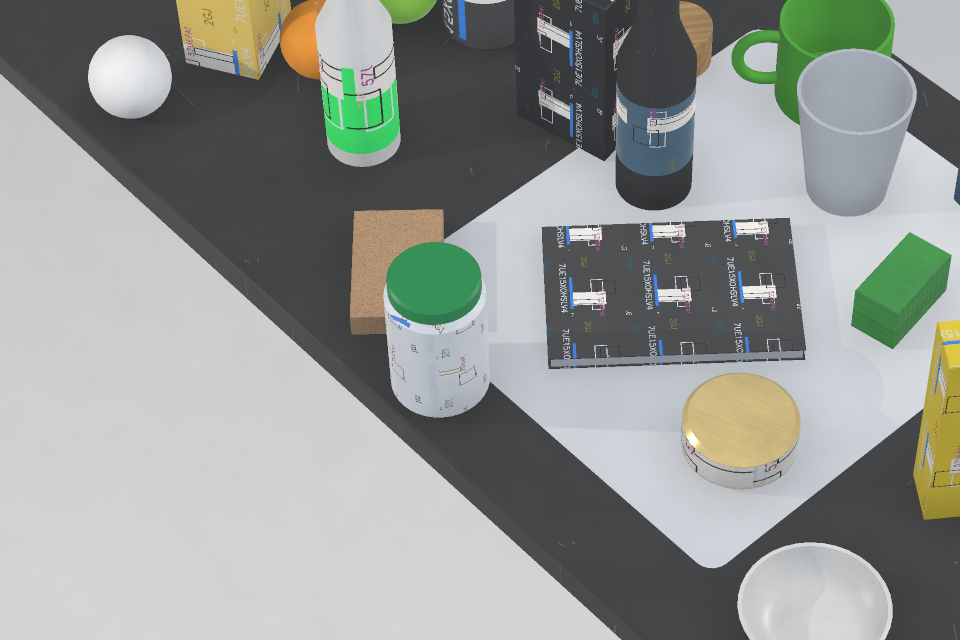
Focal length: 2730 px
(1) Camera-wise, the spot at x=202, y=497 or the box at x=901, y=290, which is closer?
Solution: the box at x=901, y=290
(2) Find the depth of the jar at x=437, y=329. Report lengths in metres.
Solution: ~1.92 m
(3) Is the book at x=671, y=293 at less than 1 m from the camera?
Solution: no
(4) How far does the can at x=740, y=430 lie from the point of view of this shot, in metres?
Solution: ~1.95 m
